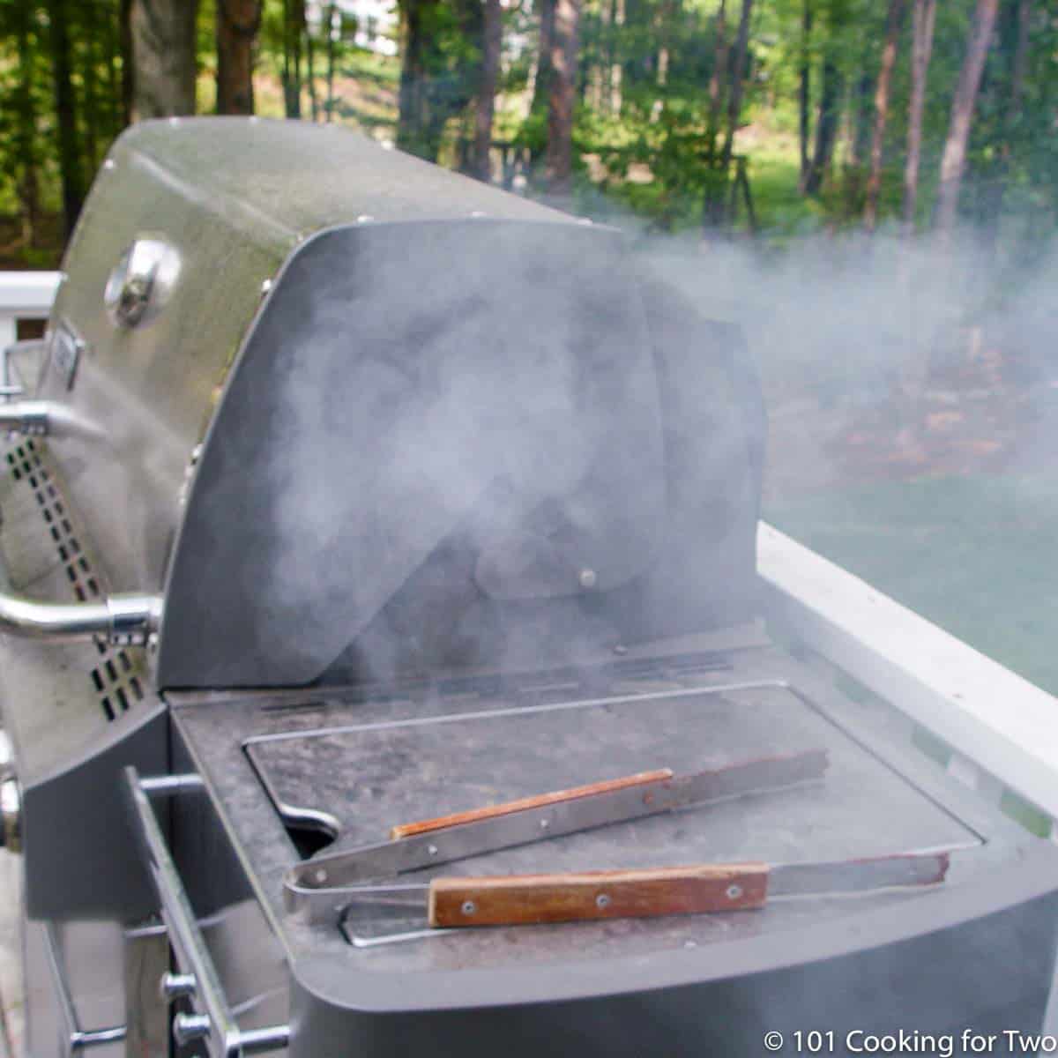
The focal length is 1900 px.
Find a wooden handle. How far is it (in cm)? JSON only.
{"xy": [597, 895], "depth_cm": 110.7}
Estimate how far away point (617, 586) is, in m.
1.461
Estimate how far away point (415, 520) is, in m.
1.373
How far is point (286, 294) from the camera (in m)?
1.325
